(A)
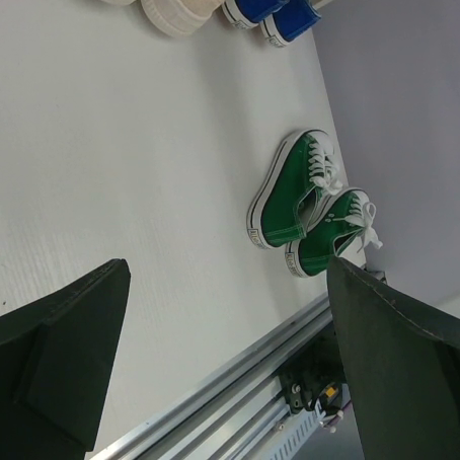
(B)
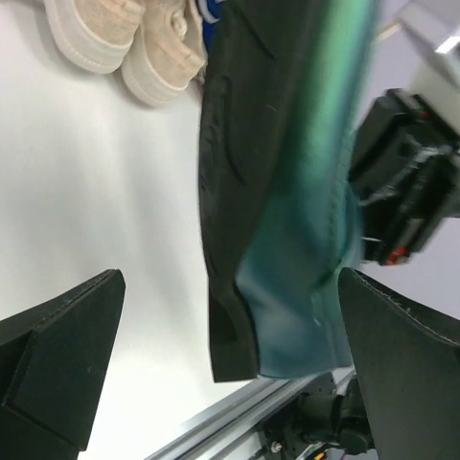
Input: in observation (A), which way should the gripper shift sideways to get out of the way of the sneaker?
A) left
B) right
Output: A)
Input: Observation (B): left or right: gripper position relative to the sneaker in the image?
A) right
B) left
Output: A)
